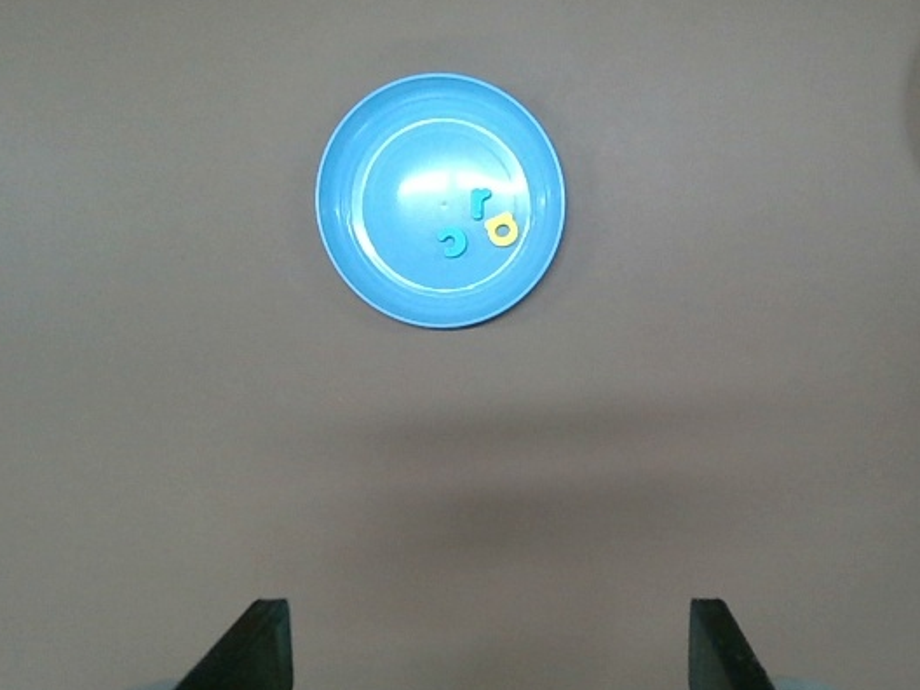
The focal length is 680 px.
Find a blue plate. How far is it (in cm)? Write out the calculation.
Pixel: (391, 272)
Opposite edges: (351, 110), (530, 290)
Apparent span = √((530 - 351)² + (290 - 110)²) = 254 px
True span ≈ 19.7 cm
Depth = focal length · true span / apparent span = 680 · 19.7 / 254 = 52.7 cm
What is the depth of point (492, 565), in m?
0.599
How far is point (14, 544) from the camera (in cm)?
59.5
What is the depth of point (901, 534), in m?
0.597
